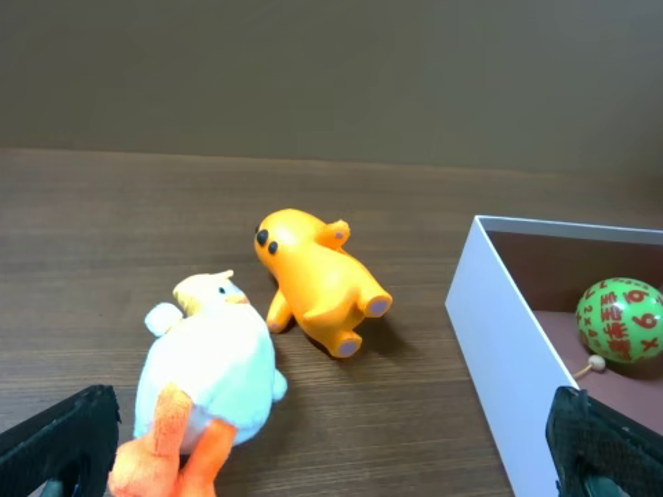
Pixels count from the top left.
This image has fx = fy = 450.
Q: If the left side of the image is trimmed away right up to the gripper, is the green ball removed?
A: No.
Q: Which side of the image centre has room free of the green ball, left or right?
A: Left.
